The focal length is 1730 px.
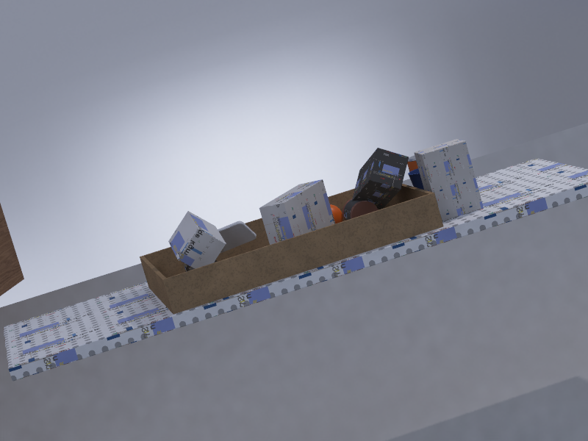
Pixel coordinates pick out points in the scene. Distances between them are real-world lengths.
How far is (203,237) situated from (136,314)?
0.225m

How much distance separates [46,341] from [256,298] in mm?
463

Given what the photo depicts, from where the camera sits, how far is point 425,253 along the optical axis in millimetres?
6536

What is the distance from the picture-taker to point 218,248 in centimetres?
361.6

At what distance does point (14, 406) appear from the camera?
19.565 ft

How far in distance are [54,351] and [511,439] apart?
1186 millimetres

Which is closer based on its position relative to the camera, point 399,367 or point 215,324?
point 399,367

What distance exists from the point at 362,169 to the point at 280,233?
322 millimetres

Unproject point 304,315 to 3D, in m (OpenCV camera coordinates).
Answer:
(0.038, 0.335, 6.076)

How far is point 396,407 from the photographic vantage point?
4627mm

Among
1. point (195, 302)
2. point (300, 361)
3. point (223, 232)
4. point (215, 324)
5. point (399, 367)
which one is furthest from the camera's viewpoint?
point (215, 324)

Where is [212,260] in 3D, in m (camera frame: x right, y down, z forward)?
(-0.170, 0.084, 3.622)

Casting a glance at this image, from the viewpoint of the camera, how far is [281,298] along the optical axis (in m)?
6.478

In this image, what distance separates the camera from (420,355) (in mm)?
5090

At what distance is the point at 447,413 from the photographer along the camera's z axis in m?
4.443

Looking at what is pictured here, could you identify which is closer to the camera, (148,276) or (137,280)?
(148,276)

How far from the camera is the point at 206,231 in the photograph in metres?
3.610

